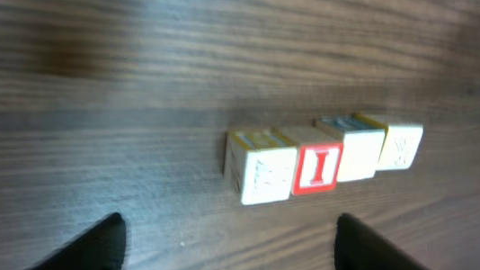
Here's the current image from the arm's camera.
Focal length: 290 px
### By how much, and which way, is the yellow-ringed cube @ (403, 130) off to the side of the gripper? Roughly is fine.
Roughly 11 centimetres to the right.

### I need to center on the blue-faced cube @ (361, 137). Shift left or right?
Right for the blue-faced cube @ (361, 137).

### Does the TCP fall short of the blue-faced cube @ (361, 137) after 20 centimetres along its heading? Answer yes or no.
no

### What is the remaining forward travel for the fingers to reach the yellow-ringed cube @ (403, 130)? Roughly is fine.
Looks like 9 centimetres.

